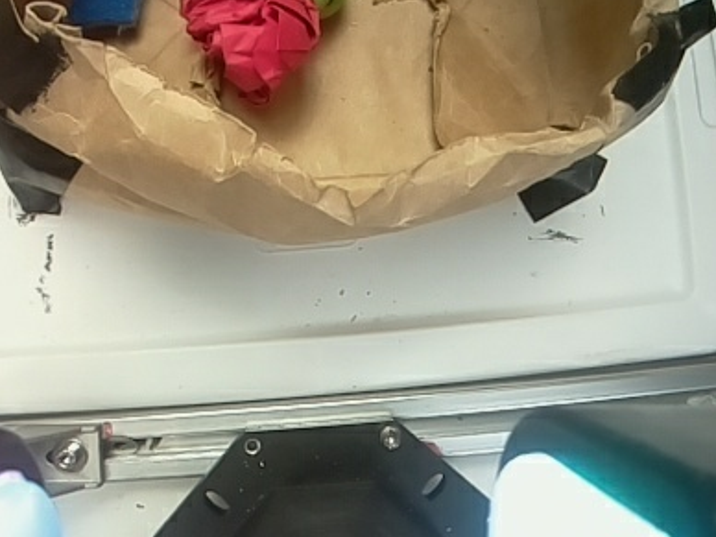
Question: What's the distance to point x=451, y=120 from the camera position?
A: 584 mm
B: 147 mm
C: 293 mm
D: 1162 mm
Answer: C

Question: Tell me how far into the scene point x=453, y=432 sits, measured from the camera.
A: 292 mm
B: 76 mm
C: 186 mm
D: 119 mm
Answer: A

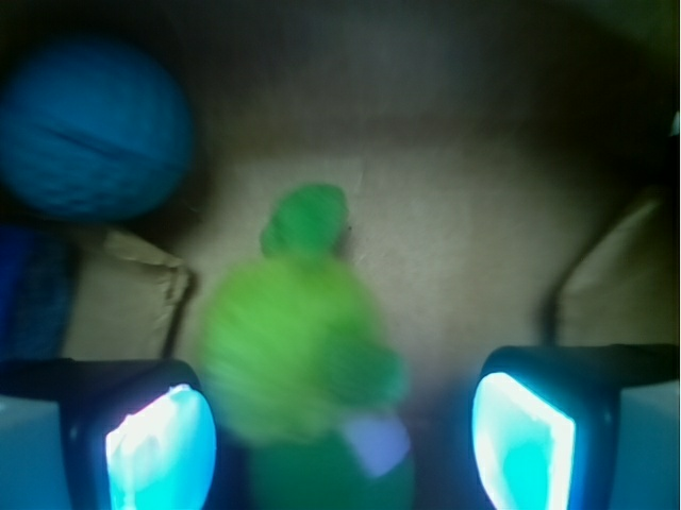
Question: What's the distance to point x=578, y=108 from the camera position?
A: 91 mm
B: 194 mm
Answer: A

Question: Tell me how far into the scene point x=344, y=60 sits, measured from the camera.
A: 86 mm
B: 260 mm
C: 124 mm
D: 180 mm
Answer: A

